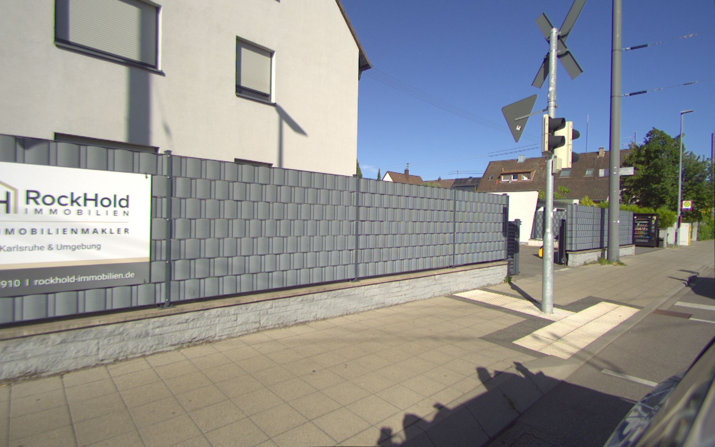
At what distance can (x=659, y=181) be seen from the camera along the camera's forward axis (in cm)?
3024

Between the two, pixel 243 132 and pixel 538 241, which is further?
pixel 538 241

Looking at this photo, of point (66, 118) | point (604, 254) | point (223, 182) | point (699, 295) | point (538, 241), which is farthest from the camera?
point (538, 241)

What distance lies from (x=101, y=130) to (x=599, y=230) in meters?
14.9

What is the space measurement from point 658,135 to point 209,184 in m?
41.7

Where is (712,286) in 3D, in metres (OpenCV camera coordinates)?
(8.89, 1.59, 9.14)

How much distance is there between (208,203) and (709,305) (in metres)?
8.88

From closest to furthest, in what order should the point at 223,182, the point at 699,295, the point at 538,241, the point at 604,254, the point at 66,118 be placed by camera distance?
the point at 223,182, the point at 66,118, the point at 699,295, the point at 604,254, the point at 538,241

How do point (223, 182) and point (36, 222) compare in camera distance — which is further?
point (223, 182)

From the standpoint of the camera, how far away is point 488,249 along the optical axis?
310 inches

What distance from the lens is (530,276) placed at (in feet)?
29.5

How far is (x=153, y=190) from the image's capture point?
3.52 metres

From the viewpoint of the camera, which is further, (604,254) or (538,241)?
(538,241)

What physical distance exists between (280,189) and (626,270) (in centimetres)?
1092

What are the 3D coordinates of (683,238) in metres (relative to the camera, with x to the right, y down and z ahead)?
(21.84, 1.24, 24.40)

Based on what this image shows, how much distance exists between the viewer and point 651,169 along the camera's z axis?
1265 inches

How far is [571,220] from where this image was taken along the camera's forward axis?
11.7 metres

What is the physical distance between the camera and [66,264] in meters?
3.08

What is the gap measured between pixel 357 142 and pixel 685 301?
9.06 meters

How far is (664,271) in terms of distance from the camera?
35.4ft

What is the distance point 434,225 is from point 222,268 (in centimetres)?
388

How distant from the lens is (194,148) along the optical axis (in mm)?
8468

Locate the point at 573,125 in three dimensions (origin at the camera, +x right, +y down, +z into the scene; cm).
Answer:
(371, -152, 621)
